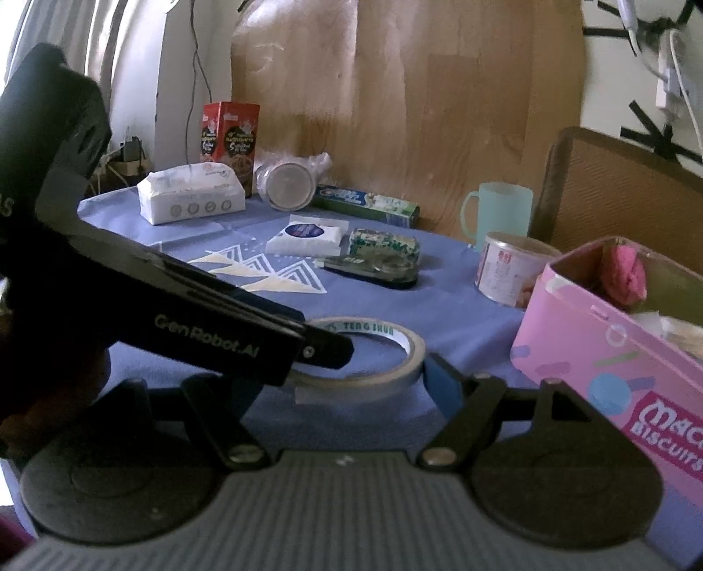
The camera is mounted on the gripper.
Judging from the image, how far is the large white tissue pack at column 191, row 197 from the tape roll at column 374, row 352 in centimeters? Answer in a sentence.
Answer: The large white tissue pack at column 191, row 197 and the tape roll at column 374, row 352 sit about 36.8 cm from each other.
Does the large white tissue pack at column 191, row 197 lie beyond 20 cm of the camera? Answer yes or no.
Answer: Yes.
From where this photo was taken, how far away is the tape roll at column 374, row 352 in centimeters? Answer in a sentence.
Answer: The photo places the tape roll at column 374, row 352 at a depth of 19.2 cm.
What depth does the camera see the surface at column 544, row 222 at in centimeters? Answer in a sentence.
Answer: The surface at column 544, row 222 lies at roughly 42.4 cm from the camera.
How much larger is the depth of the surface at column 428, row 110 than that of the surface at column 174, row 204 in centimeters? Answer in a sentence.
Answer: Measured from the camera, the surface at column 428, row 110 sits behind the surface at column 174, row 204 by 8.5 cm.
